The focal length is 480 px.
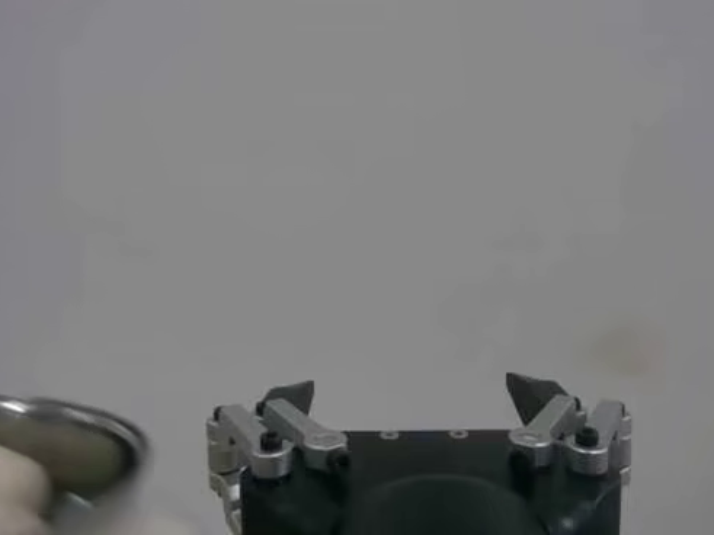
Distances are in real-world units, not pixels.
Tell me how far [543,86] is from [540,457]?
20.92 inches

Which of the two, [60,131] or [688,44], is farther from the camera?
[60,131]

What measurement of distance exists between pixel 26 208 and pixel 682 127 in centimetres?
85.2

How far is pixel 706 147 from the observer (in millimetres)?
534

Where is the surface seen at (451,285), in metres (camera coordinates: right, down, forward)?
(0.117, 0.022, 0.583)

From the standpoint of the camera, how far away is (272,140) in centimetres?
64.2

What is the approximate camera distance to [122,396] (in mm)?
665

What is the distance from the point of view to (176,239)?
662 mm

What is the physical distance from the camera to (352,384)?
1.970 ft

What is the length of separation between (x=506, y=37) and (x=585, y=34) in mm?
92

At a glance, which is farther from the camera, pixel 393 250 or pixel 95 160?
pixel 95 160

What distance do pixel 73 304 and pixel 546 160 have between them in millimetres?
655

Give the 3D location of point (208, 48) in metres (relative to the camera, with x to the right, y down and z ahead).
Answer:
(-0.194, -0.288, 0.648)

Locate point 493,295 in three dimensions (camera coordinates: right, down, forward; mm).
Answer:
(166, 34, 571)

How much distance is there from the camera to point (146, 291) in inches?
26.26

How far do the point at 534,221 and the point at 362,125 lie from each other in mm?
246

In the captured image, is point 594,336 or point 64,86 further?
point 64,86

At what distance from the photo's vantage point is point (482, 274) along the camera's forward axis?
576 mm

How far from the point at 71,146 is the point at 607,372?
0.749 metres

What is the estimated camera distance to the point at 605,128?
55.2 cm

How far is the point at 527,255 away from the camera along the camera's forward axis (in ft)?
1.860
